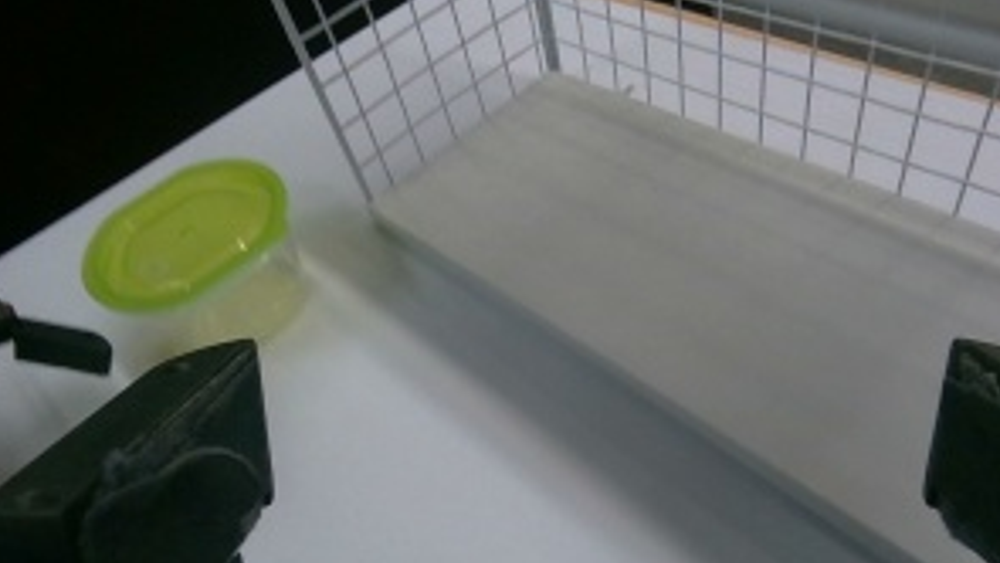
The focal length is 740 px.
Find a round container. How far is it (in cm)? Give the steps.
Location: (188, 266)
Edges: (90, 290), (286, 235)
Apparent span = √((286 - 90)² + (290 - 235)²) = 204 px
True span ≈ 9.6 cm
Depth = focal length · true span / apparent span = 740 · 9.6 / 204 = 34.8 cm
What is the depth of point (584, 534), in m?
0.284
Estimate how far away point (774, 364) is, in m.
0.297
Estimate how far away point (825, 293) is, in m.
0.315
